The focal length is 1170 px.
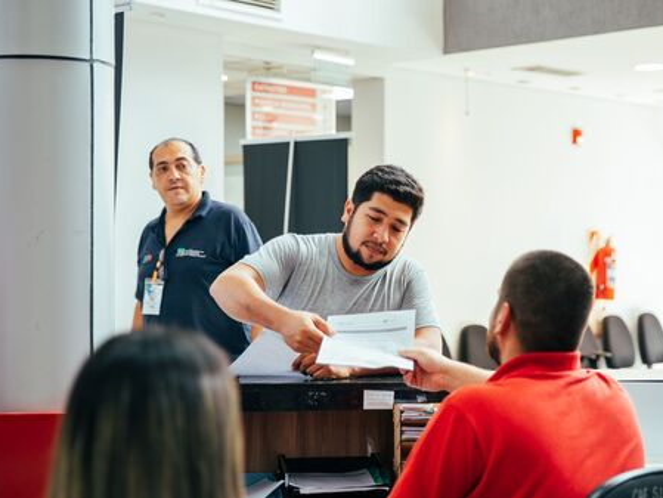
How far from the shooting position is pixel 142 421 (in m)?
1.08

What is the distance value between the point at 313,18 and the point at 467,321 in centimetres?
310

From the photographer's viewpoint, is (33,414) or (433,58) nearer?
(33,414)

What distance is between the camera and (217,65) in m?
7.33

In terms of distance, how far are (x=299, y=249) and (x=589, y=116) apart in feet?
24.7

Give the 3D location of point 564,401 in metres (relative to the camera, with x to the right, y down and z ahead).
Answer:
(0.43, 0.28, 2.14)

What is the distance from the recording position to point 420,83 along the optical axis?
8.98 metres

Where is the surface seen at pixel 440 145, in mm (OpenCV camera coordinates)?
(856, -810, 9121)

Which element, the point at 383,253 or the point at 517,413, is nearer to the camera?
the point at 517,413

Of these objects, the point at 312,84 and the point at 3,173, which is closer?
the point at 3,173

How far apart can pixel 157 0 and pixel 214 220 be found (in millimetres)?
1831

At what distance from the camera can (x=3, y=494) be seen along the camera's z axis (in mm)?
2229

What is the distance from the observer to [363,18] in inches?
302

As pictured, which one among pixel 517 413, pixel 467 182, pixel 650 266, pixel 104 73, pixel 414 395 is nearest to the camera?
pixel 517 413

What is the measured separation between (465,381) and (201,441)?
169 centimetres

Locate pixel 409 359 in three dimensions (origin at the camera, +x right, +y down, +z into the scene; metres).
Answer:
(0.19, 0.27, 2.84)

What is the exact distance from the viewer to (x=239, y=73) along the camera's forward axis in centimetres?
964

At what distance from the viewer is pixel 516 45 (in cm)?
779

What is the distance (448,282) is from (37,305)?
23.0 feet

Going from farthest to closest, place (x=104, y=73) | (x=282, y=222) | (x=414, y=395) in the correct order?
(x=282, y=222) → (x=414, y=395) → (x=104, y=73)

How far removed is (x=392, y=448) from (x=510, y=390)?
3.61 ft

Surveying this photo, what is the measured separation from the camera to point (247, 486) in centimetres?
307

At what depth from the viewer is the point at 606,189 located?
1071 centimetres
